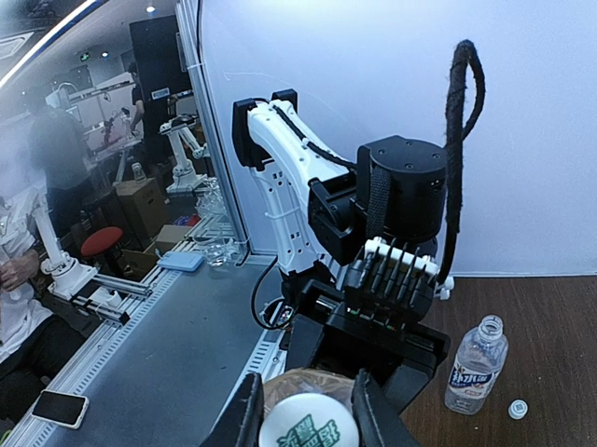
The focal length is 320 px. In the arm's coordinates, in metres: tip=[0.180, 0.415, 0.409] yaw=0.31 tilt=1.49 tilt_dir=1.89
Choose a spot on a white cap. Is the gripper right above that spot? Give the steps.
White cap: pixel (305, 416)
Where the gripper would land: below the image
Offset right in the image ≈ 0.001 m
Offset up in the image ≈ -0.014 m (measured parallel to the ground, though from here the point appears above the landing spot)
Image right, in the arm's axes = (cos(yaw), sin(yaw)) = (cos(0.31), sin(0.31)) = (0.952, 0.305)
Image up, in the arm's axes = (-sin(yaw), cos(yaw)) = (-0.305, 0.952)
Move = offset right × image right + offset up × image up = 0.001 × (0.952, 0.305) + (-0.014) × (-0.305, 0.952) = (0.005, -0.013) m
New position = tip + move = (0.180, 0.415) + (0.005, -0.013) = (0.185, 0.402) m
Distance to move = √(0.005² + (-0.013)²) = 0.014 m
Lined up (within 0.02 m)? 0.014 < 0.02, so yes
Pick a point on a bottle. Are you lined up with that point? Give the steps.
Bottle: pixel (481, 353)
Where the gripper would land: below the image
Offset right in the image ≈ 0.184 m
Offset up in the image ≈ 0.153 m
Image right, in the arm's axes = (cos(yaw), sin(yaw)) = (cos(0.31), sin(0.31)) = (0.952, 0.305)
Image up, in the arm's axes = (-sin(yaw), cos(yaw)) = (-0.305, 0.952)
Move = offset right × image right + offset up × image up = 0.184 × (0.952, 0.305) + 0.153 × (-0.305, 0.952) = (0.129, 0.202) m
New position = tip + move = (0.180, 0.415) + (0.129, 0.202) = (0.309, 0.617) m
Distance to move = √(0.129² + 0.202²) = 0.240 m
Lined up (within 0.02 m)? 0.240 ≥ 0.02, so no
